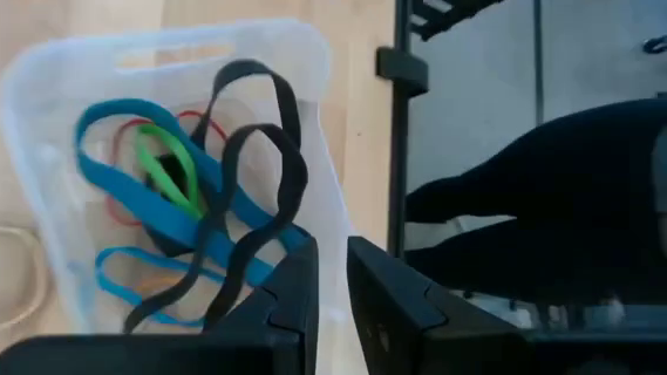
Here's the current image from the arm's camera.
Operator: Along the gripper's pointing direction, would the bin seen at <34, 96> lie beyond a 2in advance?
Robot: Yes
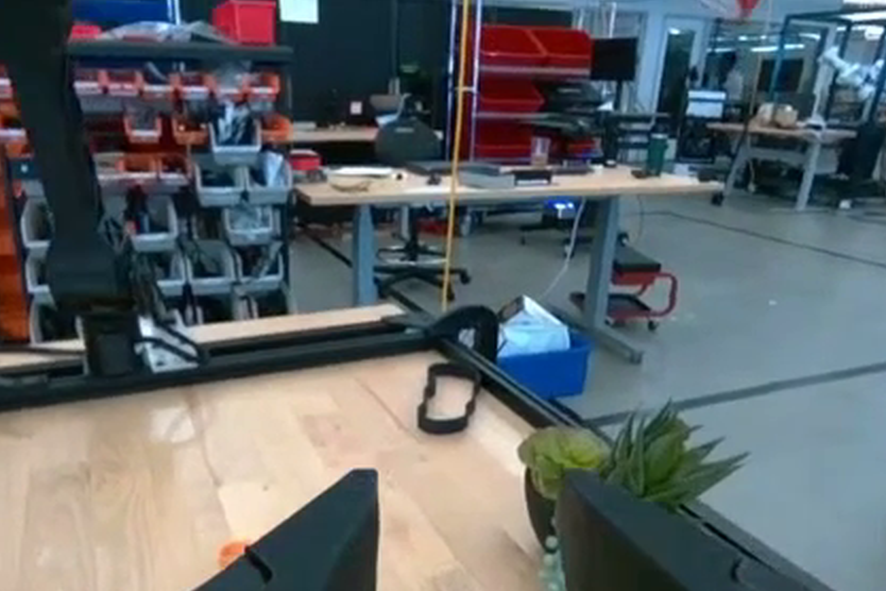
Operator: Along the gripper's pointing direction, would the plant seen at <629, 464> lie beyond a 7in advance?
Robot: Yes
